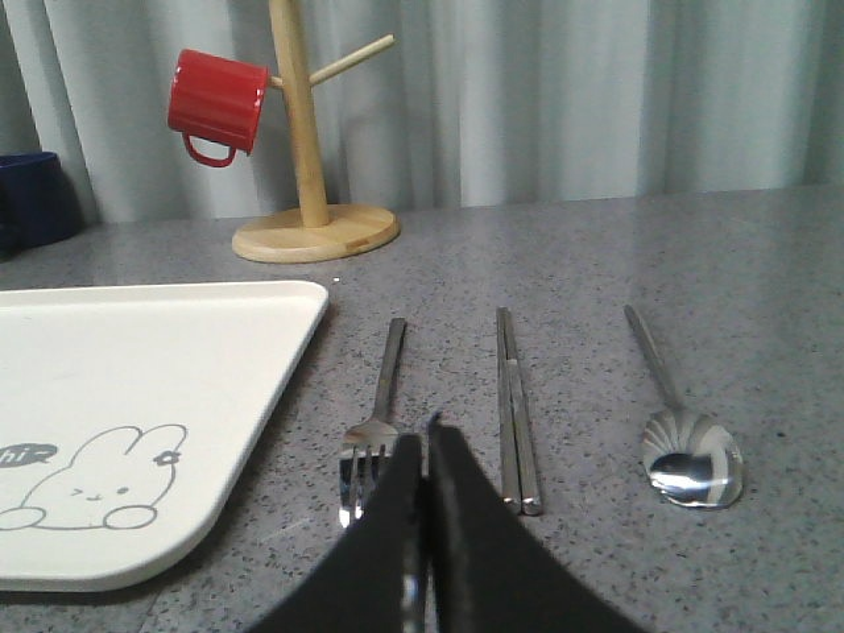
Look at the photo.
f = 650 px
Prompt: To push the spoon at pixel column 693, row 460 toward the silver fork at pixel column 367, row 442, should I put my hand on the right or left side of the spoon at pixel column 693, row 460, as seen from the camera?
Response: right

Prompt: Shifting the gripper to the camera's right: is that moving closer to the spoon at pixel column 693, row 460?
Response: yes

